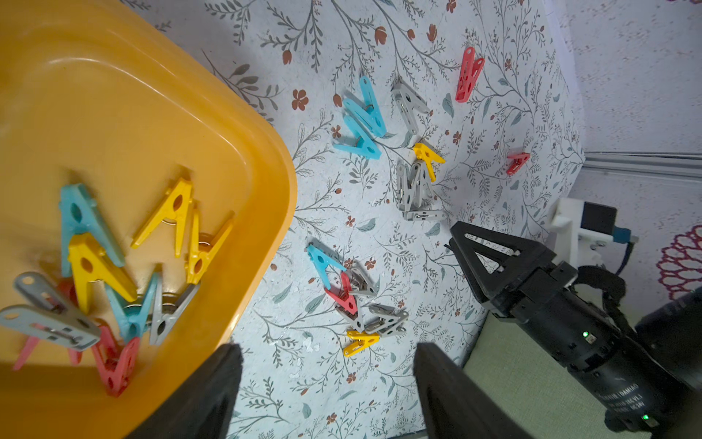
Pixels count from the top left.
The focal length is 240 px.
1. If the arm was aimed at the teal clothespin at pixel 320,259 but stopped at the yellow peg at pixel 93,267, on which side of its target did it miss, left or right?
Left.
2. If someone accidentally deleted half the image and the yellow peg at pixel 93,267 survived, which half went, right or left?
Right.
